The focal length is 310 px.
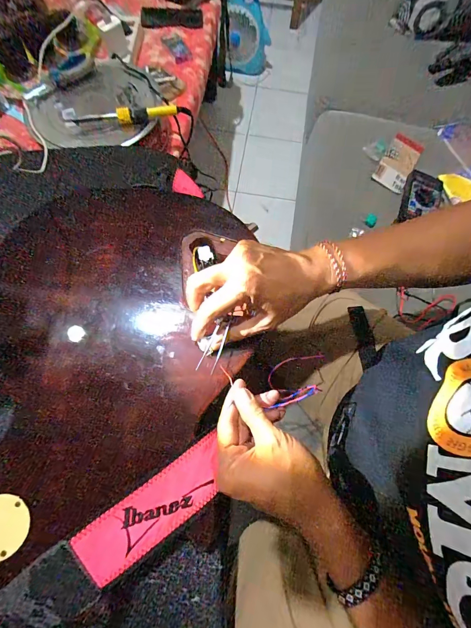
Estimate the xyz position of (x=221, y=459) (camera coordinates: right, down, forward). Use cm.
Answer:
(-1.3, 13.2, 28.4)

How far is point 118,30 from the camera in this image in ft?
2.295

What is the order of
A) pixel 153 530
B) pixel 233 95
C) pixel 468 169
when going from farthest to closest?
1. pixel 233 95
2. pixel 468 169
3. pixel 153 530

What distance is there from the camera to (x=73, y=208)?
395 mm

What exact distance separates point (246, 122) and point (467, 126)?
98.8 cm

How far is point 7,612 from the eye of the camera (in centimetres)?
30.3

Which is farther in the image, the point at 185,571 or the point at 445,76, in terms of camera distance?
the point at 445,76

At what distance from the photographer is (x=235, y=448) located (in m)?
0.287

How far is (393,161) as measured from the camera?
69.2 cm

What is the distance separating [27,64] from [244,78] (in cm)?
108.0

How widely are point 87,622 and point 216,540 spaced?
0.455 ft

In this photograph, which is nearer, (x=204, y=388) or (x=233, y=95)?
(x=204, y=388)

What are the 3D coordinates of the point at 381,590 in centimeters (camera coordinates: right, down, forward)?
(10.8, 20.5, 23.1)

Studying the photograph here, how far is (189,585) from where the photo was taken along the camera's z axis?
0.314 m

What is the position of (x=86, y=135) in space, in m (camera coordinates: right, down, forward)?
(-0.290, -0.346, 0.605)

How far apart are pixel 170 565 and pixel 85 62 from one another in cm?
89.5

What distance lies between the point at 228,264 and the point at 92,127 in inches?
20.17

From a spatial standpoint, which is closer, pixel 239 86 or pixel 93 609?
pixel 93 609

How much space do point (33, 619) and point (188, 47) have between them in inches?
44.06

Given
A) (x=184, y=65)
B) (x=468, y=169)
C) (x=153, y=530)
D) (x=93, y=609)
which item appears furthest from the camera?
(x=184, y=65)

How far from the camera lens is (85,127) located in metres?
0.598

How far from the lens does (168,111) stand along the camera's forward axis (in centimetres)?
60.7

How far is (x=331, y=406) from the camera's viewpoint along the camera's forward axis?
1.577 ft
